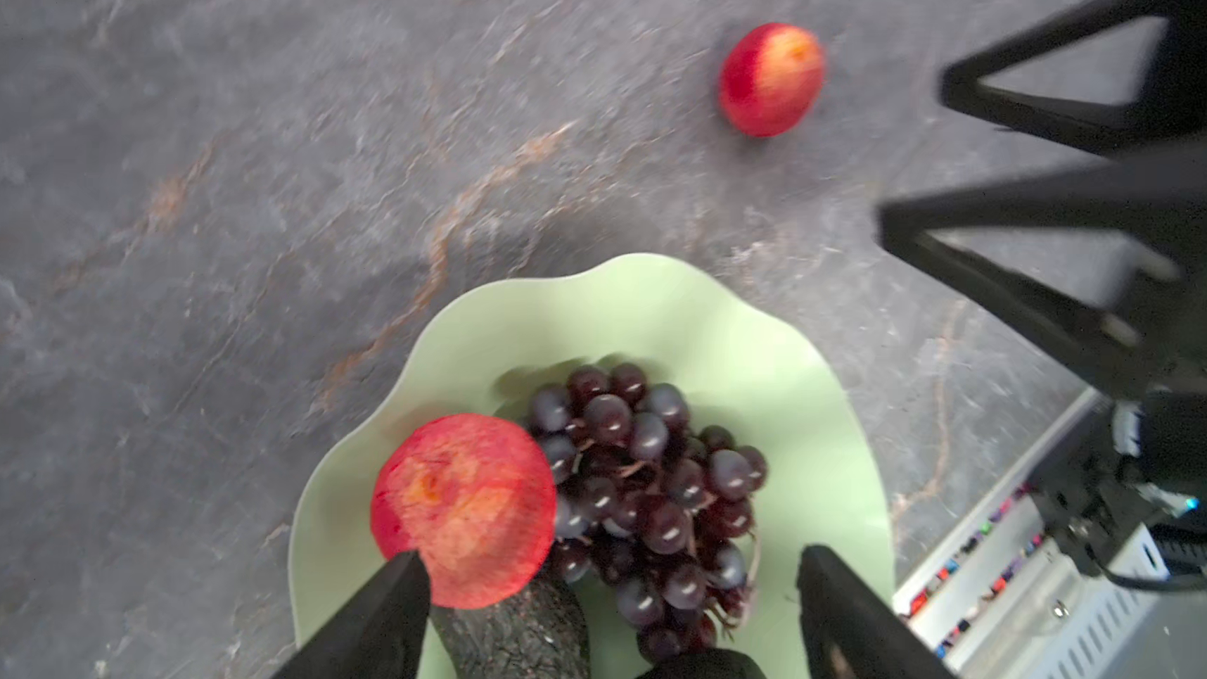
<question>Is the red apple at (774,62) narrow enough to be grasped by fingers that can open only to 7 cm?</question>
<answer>yes</answer>
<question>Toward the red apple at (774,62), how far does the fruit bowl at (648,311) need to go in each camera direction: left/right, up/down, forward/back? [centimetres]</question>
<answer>right 6.7 cm; up 11.6 cm; forward 3.5 cm</answer>
